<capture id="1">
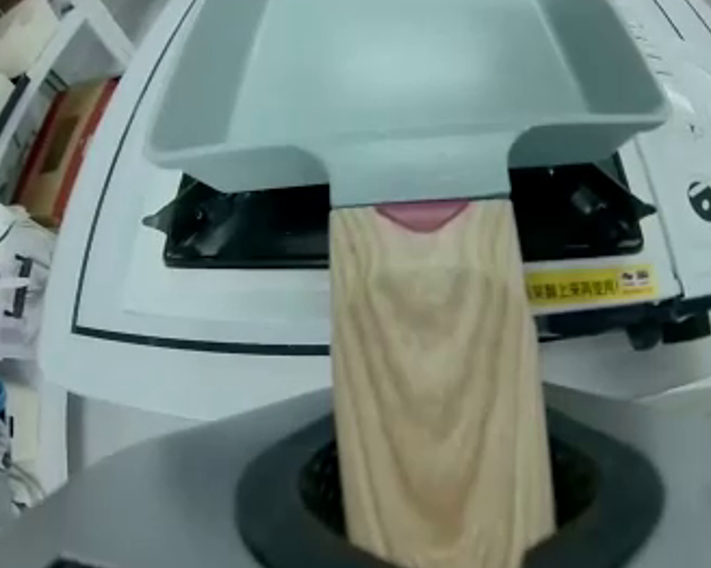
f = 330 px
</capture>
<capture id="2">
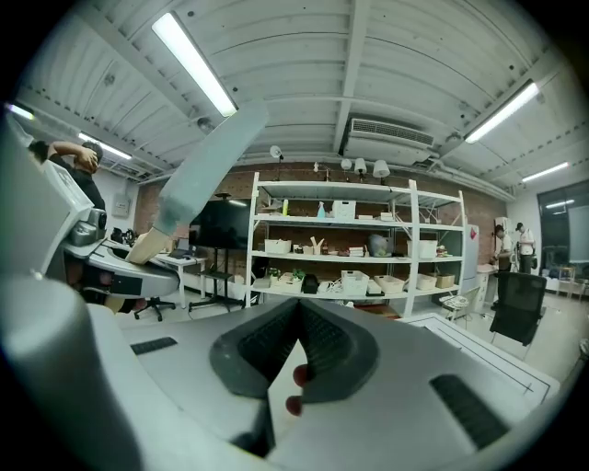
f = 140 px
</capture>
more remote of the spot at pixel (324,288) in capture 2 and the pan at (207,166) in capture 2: The spot at pixel (324,288) in capture 2.
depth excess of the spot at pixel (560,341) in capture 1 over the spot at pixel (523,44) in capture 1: 9.6 cm.
